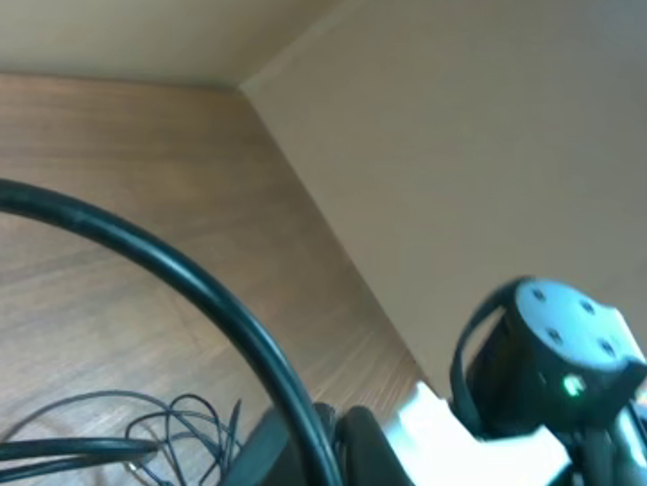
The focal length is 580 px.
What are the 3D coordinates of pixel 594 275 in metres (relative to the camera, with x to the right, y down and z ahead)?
(0.444, 0.053, 0.936)

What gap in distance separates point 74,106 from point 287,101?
0.454 metres

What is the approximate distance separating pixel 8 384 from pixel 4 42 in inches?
14.20

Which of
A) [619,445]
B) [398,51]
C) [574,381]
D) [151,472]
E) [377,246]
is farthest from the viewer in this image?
[377,246]

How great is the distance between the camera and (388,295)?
1.084 meters

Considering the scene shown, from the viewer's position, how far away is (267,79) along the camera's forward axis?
1.083m

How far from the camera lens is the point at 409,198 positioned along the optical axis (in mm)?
1027

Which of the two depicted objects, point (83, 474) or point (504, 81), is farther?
point (504, 81)

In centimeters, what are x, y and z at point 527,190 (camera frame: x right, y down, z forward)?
(33.9, -8.6, 94.7)

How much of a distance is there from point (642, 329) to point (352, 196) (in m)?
0.537

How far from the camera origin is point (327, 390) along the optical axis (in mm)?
809

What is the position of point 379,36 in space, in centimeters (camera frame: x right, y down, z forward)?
(9.6, -35.4, 98.5)

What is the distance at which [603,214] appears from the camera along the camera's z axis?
91.1 centimetres

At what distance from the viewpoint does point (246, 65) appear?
3.356 feet

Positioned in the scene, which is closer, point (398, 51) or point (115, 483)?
point (115, 483)

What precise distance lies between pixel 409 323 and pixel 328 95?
0.442 m

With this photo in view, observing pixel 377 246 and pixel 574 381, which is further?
pixel 377 246

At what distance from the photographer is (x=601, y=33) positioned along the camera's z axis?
0.853 metres

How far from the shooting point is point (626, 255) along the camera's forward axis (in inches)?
35.93

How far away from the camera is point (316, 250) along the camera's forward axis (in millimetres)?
997

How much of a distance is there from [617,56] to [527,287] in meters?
0.731

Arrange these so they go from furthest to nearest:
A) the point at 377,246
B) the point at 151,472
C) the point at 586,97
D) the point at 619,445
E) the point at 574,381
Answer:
the point at 377,246 > the point at 586,97 > the point at 151,472 > the point at 619,445 > the point at 574,381

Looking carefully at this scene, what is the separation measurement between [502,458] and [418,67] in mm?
855
